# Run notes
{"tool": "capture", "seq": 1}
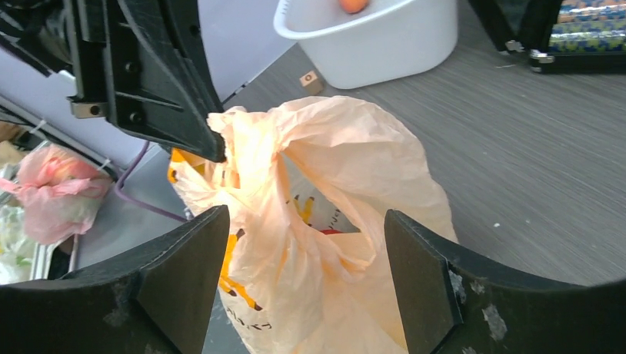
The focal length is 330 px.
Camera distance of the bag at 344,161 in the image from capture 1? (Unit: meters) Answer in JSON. {"estimate_m": 0.185}
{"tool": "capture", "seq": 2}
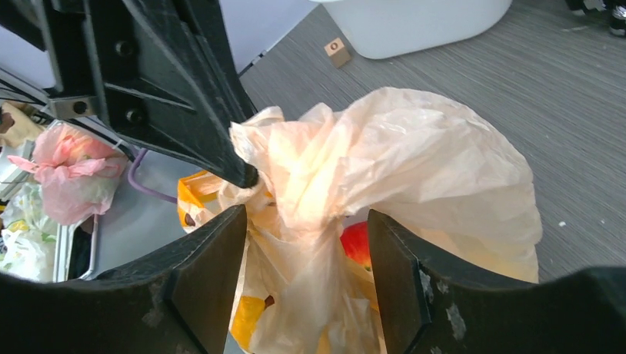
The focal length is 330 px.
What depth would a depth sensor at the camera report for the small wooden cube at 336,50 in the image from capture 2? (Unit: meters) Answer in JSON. {"estimate_m": 0.536}
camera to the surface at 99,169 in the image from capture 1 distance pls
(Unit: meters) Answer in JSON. {"estimate_m": 0.770}
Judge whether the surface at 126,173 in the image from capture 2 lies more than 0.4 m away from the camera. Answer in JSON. {"estimate": true}
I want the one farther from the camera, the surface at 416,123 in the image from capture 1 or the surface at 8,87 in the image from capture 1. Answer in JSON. {"estimate": "surface at 8,87 in the image from capture 1"}
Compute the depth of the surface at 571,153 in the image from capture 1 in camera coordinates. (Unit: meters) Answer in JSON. {"estimate_m": 0.365}
